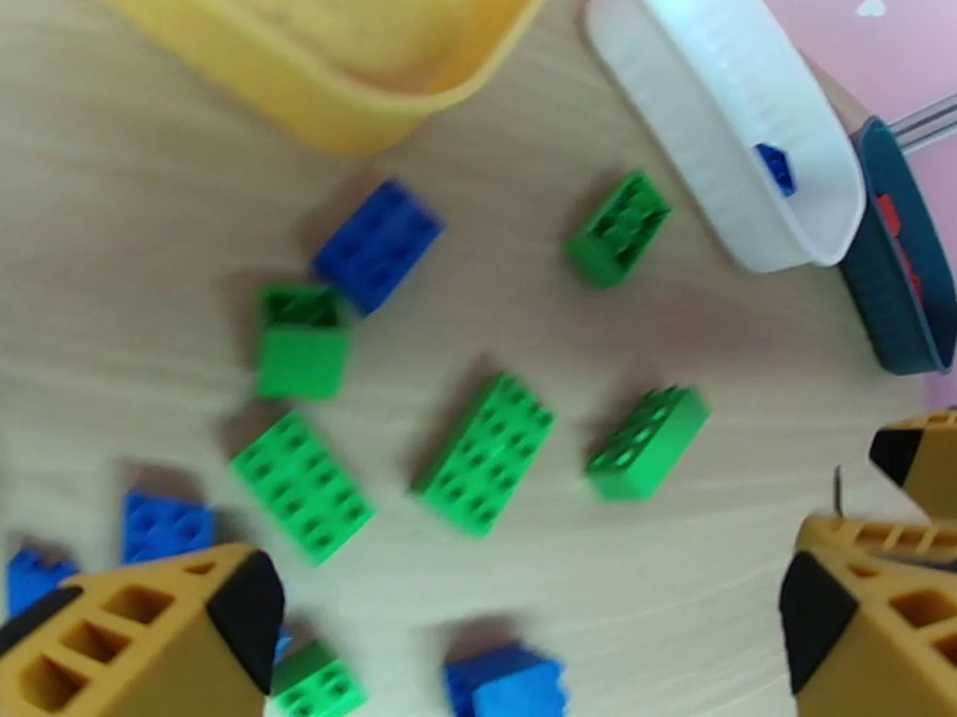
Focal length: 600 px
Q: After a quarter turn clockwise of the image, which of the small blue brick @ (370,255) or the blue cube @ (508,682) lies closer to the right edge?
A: the small blue brick
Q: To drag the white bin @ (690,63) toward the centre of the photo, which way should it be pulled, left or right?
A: left
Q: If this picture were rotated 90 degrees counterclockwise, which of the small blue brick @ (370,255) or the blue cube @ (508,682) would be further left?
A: the small blue brick
